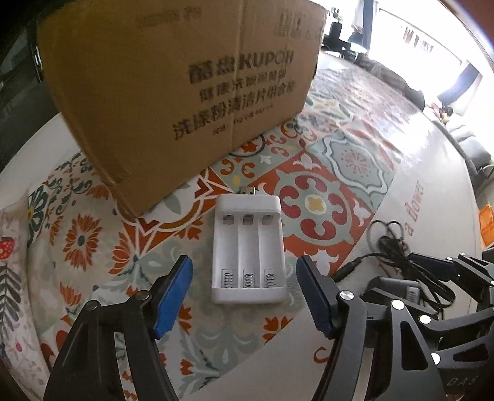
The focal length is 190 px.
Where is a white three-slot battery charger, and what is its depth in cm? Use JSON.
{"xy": [249, 247], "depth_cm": 12.5}
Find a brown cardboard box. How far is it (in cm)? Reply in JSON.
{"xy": [185, 77], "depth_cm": 8.0}
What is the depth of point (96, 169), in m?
0.079
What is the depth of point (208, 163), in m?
0.155
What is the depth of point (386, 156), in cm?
20.6
